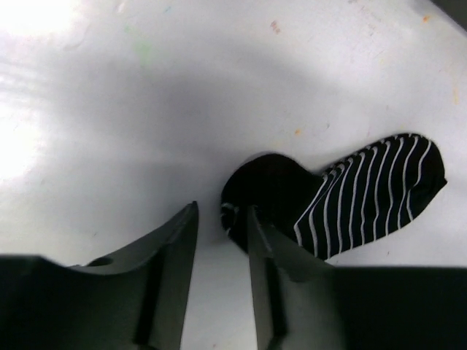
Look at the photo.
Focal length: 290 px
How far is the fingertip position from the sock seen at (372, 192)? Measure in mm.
114 millimeters.

